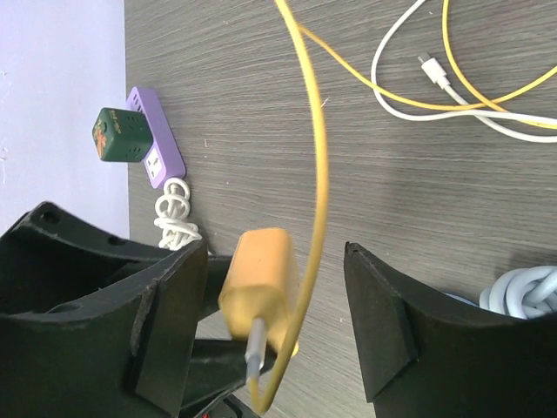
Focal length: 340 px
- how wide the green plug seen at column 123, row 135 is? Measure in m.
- About 0.080 m, judging by the image.
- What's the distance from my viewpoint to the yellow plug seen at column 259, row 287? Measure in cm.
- The camera is 13.2 cm from the yellow plug seen at column 259, row 287.
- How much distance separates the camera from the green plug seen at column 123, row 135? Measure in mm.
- Looks like 443 mm.
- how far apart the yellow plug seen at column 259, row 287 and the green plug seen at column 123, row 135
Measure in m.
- Best guess: 0.389 m.
